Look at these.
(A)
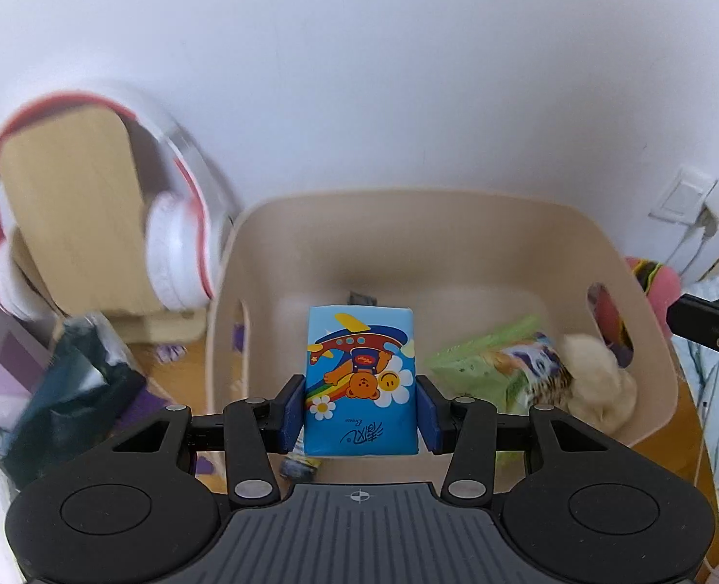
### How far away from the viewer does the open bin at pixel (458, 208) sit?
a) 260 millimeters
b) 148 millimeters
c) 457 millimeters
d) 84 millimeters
a) 260 millimeters

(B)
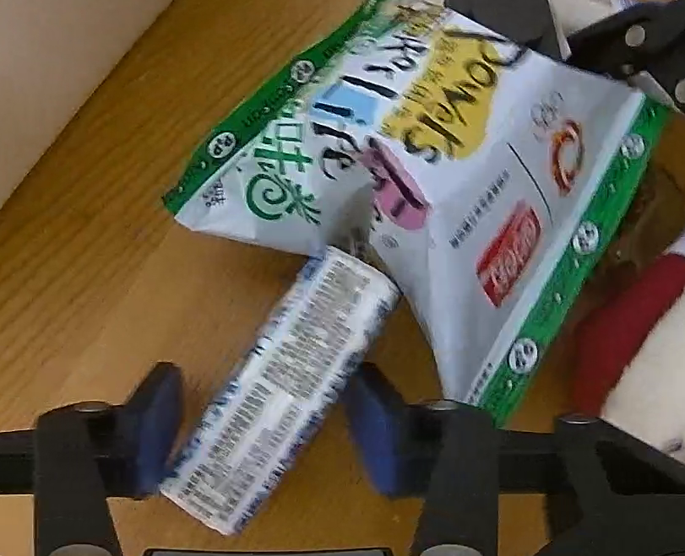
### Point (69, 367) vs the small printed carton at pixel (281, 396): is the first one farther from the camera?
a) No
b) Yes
b) Yes

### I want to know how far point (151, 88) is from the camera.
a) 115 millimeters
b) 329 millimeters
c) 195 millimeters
c) 195 millimeters

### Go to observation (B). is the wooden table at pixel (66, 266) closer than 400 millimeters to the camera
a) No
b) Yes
b) Yes

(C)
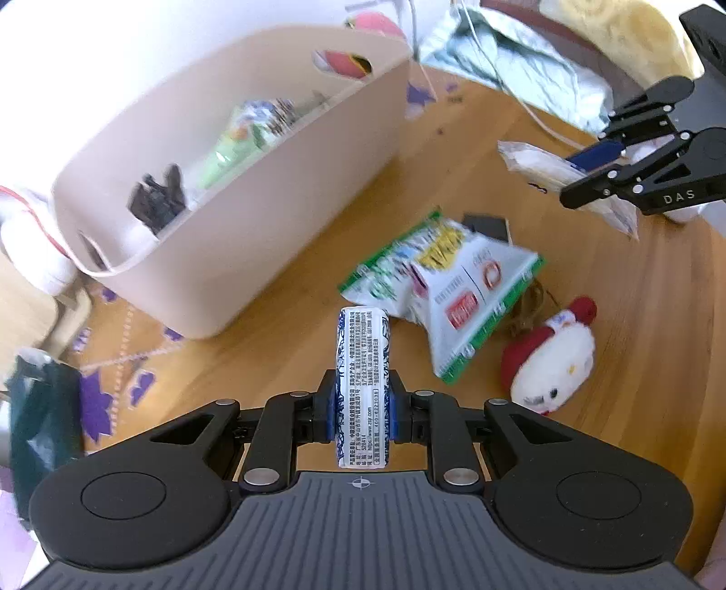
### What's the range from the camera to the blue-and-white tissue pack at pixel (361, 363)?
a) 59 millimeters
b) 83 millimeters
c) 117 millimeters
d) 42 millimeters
c) 117 millimeters

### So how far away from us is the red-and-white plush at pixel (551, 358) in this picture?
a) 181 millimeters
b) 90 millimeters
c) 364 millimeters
a) 181 millimeters

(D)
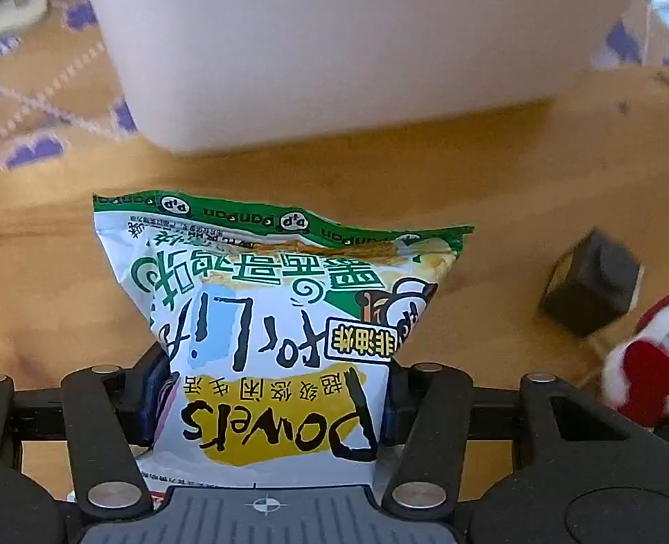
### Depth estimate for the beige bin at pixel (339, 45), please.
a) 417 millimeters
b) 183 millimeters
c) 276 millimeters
b) 183 millimeters

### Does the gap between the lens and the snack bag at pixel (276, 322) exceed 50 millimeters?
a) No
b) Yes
b) Yes

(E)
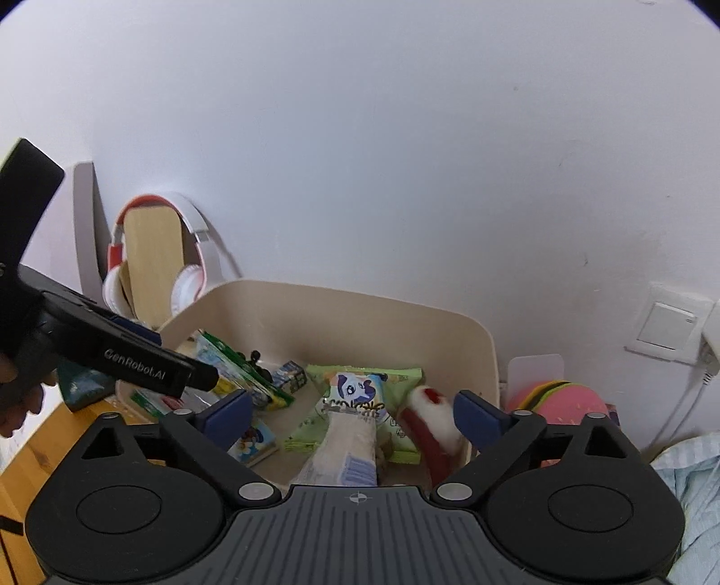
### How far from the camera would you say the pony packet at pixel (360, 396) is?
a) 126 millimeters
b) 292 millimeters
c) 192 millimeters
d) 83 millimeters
b) 292 millimeters

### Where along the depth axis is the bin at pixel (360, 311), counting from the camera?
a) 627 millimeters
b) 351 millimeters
b) 351 millimeters

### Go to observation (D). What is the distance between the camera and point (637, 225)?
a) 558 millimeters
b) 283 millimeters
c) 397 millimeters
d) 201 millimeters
b) 283 millimeters

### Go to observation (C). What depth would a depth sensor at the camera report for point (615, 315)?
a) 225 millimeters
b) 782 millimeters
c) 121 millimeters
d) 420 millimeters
a) 225 millimeters

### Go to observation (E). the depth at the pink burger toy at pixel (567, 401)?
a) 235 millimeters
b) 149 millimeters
a) 235 millimeters

